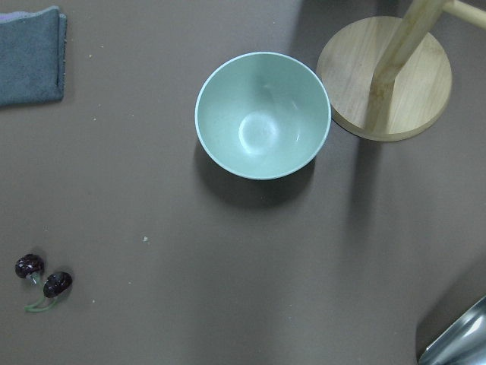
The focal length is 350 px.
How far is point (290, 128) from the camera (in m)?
0.385
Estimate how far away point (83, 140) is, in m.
0.412
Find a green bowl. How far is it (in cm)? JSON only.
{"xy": [263, 108], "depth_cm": 39.3}
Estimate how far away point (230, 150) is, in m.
0.374
